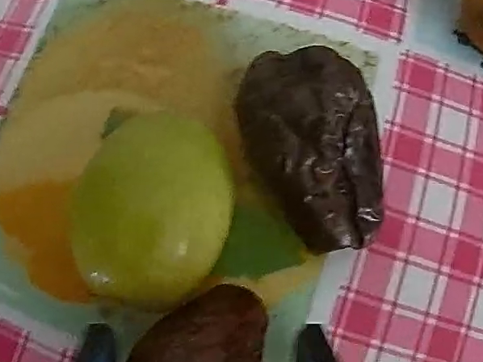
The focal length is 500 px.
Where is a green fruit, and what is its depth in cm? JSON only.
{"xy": [155, 192], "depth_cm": 11.0}
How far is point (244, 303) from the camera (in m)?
0.117
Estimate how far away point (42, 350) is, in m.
0.136
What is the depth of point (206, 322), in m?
0.111
